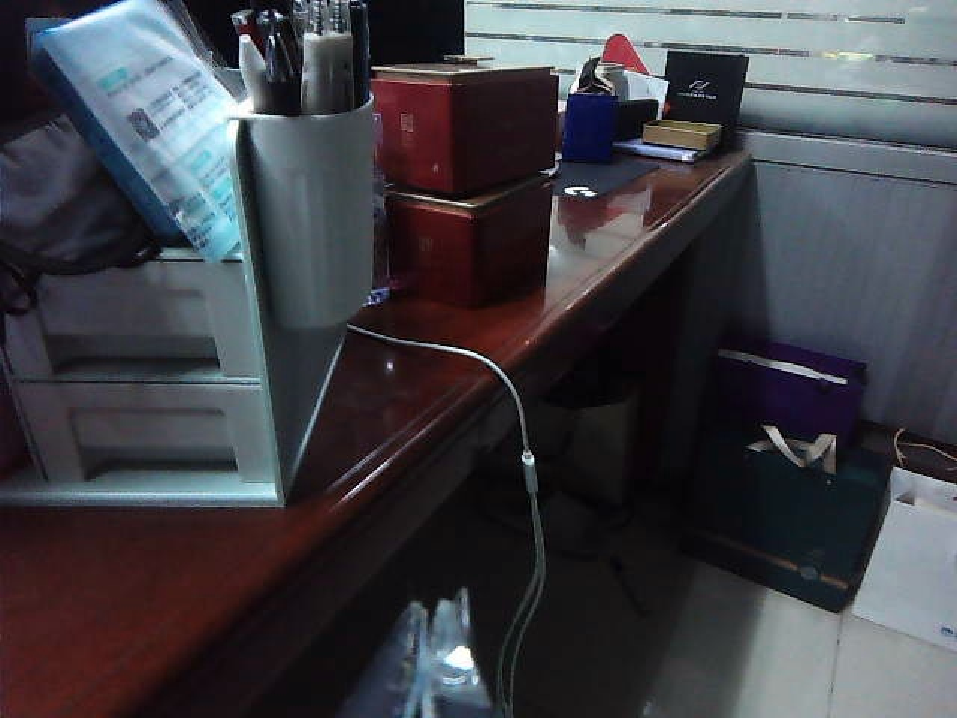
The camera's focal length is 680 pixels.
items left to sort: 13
> What's the depth of the grey drawer organizer at (133, 391) in this frame? A rough figure will do. Answer in a sentence.
The distance between the lens and the grey drawer organizer at (133, 391) is 33 centimetres.
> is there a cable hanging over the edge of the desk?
yes, a white one
> Should the TCP slide left or right to align with the grey drawer organizer at (133, 391)? Answer in a sentence.
With the gripper as reference, the grey drawer organizer at (133, 391) sits to the left.
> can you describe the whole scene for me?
a long, glossy reddish-brown desk runs away from the camera, with a small drawer unit and a cup of pens up front and two stacked red boxes behind them. a pale cord dangles off the front edge, and more boxes and items sit at the far end. on the tiled floor to the right there are a few bags in purple, dark green and white.
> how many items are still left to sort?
13 items
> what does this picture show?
a dim view along a shiny wooden desk with storage and boxes on it, and some bags on the floor by the wall.
